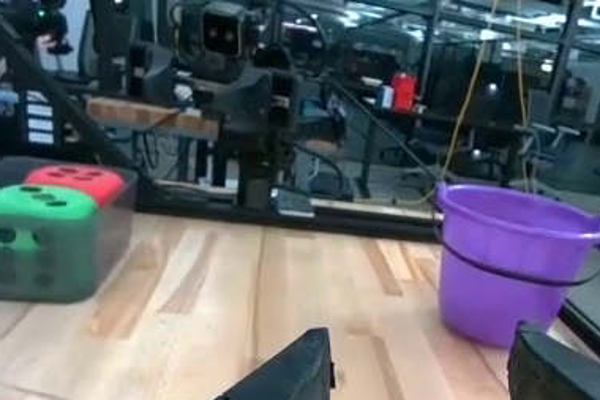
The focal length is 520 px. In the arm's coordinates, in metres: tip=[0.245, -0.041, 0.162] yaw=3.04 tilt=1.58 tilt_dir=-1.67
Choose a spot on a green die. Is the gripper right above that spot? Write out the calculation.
Green die: pixel (37, 230)
Going straight down, the gripper lands: below the picture
Gap right in the picture ≈ -0.280 m
Gap up in the picture ≈ 0.309 m
Picture right, in the arm's axes = (cos(yaw), sin(yaw)) = (cos(3.04), sin(3.04)) = (-0.995, 0.101)
Picture up, in the arm's axes = (-sin(yaw), cos(yaw)) = (-0.101, -0.995)
Move = gap right × picture right + gap up × picture up = -0.280 × (-0.995, 0.101) + 0.309 × (-0.101, -0.995) = (0.247, -0.336) m
Goal = tip + move = (0.245, -0.041) + (0.247, -0.336) = (0.492, -0.377) m
Length of the move = √(0.247² + (-0.336)²) = 0.417 m
Lined up (within 0.02 m)? 0.417 ≥ 0.02, so no
